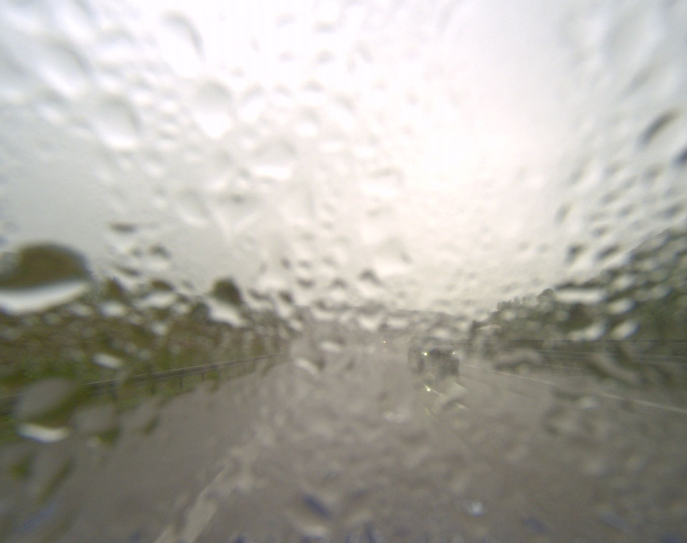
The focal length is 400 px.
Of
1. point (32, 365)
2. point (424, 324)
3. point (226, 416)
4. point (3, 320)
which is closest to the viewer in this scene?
point (424, 324)

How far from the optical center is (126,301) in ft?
117

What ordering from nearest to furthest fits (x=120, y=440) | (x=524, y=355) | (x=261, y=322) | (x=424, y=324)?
(x=424, y=324) → (x=120, y=440) → (x=524, y=355) → (x=261, y=322)

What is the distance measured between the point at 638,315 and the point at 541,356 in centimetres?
3731

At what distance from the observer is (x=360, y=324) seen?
3.08 metres

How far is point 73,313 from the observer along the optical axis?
2116 centimetres

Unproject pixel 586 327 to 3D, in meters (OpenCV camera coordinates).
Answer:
(36.08, 8.63, 59.65)

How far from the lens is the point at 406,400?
33.5 ft

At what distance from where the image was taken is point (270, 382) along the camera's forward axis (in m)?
16.1

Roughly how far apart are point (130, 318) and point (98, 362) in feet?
35.6

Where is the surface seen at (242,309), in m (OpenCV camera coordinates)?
(-14.03, 5.42, 55.34)

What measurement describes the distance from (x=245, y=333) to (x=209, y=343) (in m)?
16.1

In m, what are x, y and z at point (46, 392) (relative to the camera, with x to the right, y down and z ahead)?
(-9.06, 3.69, 11.78)

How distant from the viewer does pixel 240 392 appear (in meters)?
13.1

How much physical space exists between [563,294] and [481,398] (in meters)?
73.0

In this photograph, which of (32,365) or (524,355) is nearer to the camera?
(32,365)

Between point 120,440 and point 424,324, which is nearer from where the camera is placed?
point 424,324

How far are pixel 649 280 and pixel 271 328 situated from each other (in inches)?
2041

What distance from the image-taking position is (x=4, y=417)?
653 centimetres

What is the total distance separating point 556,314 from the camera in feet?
241

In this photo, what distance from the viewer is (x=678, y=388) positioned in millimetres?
11879

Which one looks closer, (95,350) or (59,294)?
(95,350)

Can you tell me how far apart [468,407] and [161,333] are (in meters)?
23.0
